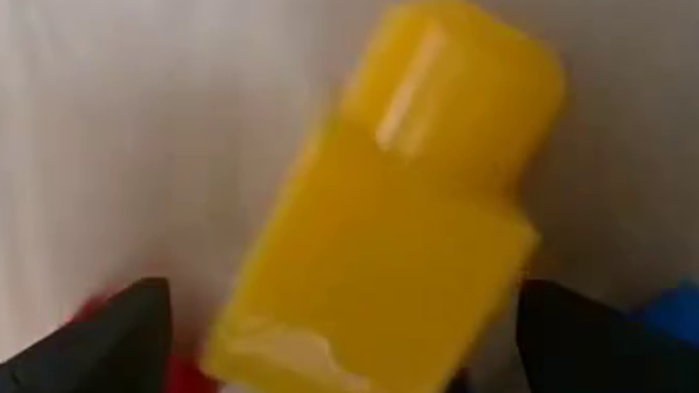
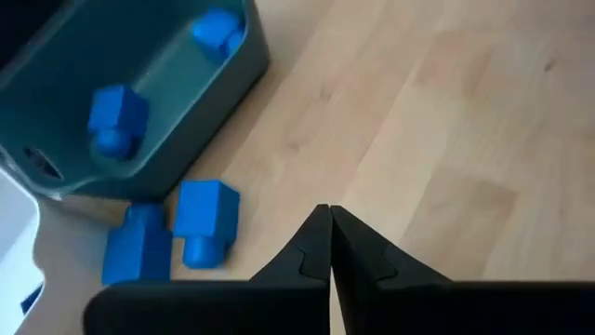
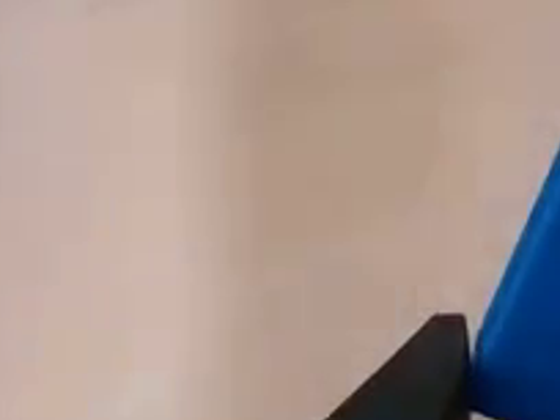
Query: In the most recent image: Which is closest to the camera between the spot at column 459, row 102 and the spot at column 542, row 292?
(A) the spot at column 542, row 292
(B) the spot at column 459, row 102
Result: (A) the spot at column 542, row 292
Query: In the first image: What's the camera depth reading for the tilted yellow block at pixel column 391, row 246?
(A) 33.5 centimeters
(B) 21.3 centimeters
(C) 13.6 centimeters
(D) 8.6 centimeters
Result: (D) 8.6 centimeters
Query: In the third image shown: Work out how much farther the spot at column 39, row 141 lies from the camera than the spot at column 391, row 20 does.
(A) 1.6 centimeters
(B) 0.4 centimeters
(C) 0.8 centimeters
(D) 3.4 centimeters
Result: (D) 3.4 centimeters
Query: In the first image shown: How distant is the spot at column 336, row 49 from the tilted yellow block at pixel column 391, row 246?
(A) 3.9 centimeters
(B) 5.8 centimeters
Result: (A) 3.9 centimeters
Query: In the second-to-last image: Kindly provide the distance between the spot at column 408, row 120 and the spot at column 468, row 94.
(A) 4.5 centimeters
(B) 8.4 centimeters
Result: (A) 4.5 centimeters
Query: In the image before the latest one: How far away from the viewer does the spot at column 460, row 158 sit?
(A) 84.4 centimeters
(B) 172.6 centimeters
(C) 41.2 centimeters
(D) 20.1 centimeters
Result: (D) 20.1 centimeters
